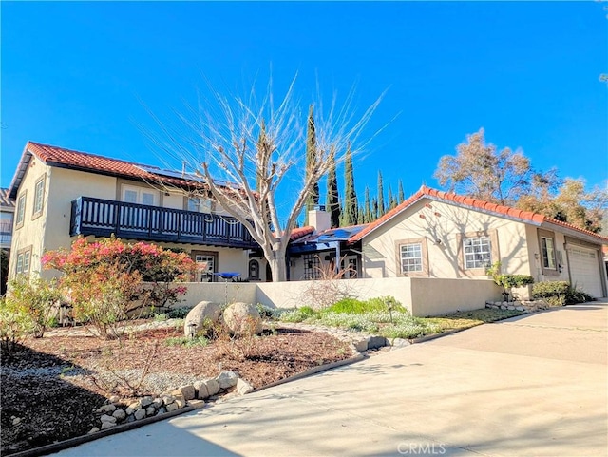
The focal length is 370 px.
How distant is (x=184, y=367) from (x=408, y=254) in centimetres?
1324

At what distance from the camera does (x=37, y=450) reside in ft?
10.2

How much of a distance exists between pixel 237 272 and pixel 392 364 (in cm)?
1433

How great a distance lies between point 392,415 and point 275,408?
128 cm

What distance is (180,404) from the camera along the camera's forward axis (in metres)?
4.19

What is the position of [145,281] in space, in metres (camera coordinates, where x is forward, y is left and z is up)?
(10.98, 4.70, -1.58)

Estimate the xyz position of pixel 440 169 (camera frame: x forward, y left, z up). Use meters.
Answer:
(31.27, -11.54, 4.98)

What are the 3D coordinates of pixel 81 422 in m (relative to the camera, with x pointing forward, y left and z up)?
(3.67, 2.22, -1.93)

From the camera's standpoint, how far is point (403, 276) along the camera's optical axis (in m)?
16.8

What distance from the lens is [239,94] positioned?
1334 cm

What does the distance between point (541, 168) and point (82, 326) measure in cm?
3207

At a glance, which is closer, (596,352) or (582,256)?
(596,352)

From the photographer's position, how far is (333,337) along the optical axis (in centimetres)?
777

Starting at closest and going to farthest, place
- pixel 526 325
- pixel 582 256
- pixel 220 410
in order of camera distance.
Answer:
1. pixel 220 410
2. pixel 526 325
3. pixel 582 256

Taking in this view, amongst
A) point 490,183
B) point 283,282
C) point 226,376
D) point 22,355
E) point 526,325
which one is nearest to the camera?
point 226,376

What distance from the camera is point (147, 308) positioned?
1062cm

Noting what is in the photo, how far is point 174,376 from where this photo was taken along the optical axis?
5098 millimetres

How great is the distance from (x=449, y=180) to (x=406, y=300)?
76.2 ft

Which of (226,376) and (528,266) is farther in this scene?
(528,266)

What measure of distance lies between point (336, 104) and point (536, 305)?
10031 mm

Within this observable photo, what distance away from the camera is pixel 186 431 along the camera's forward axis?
140 inches

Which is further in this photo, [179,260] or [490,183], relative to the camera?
[490,183]

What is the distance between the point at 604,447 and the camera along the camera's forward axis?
3057 mm
